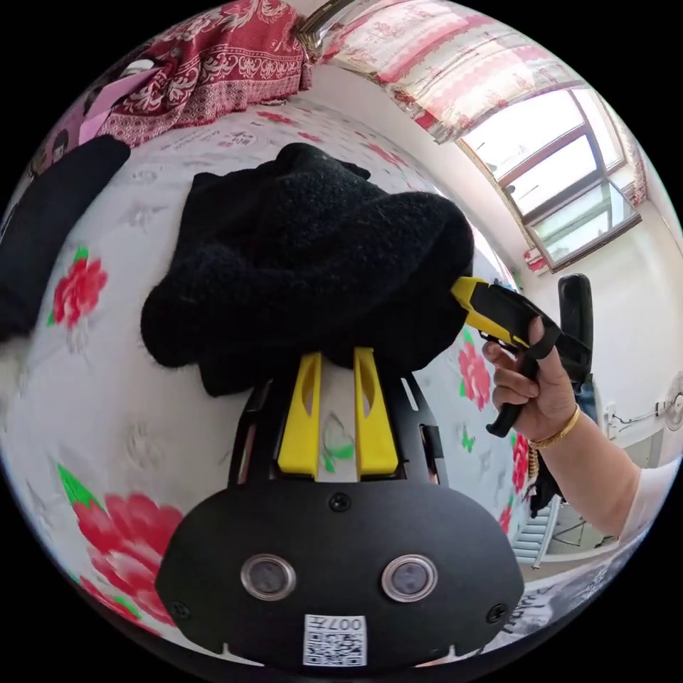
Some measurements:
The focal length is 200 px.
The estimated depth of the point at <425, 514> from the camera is 41 mm.
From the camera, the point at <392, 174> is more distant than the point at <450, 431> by 334 mm.
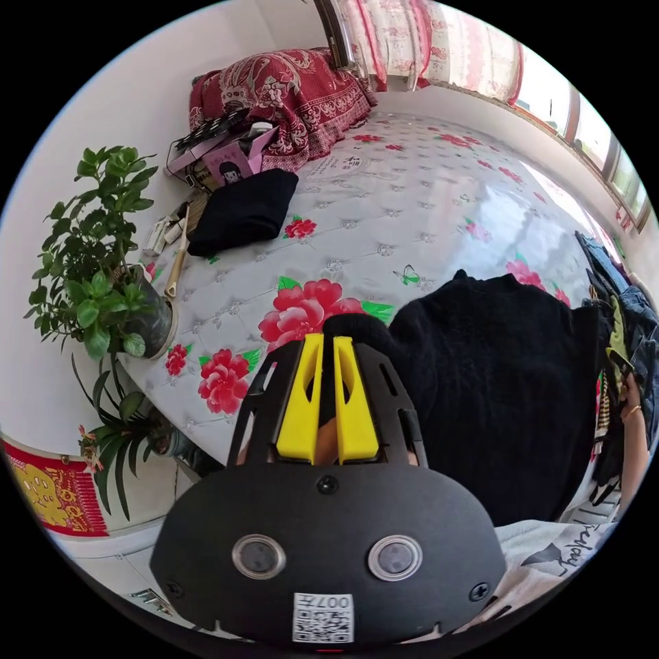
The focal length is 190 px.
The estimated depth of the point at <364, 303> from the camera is 369 mm.
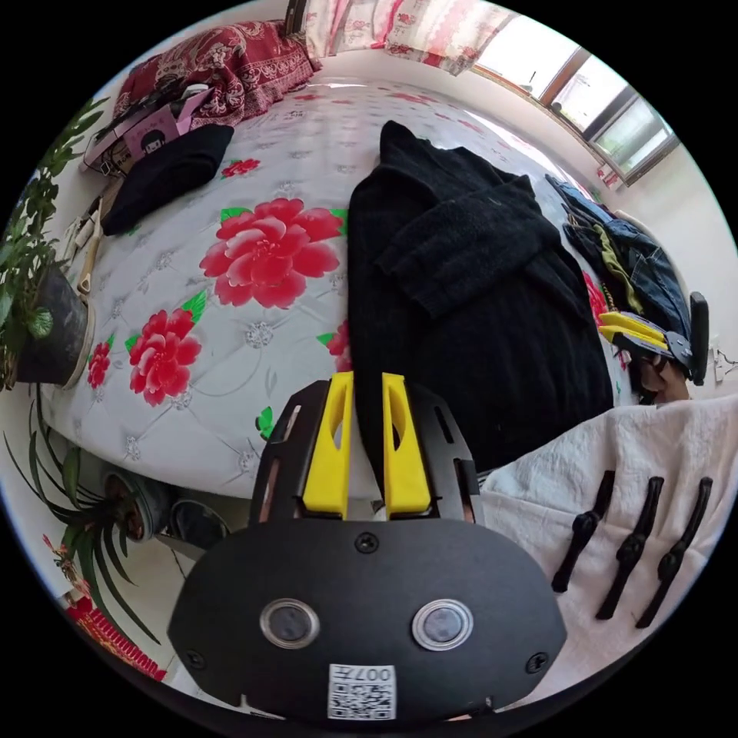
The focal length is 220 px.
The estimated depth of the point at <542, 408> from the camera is 275 mm.
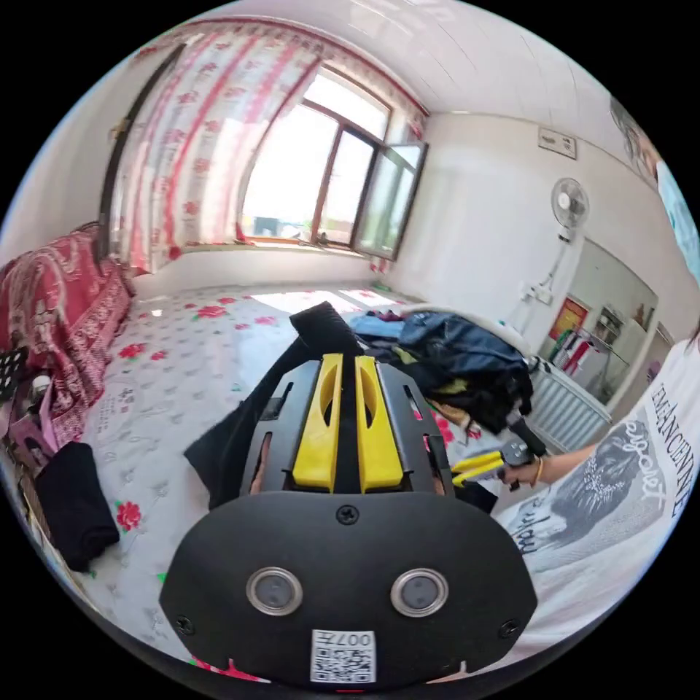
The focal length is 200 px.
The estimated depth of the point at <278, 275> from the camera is 1722 mm.
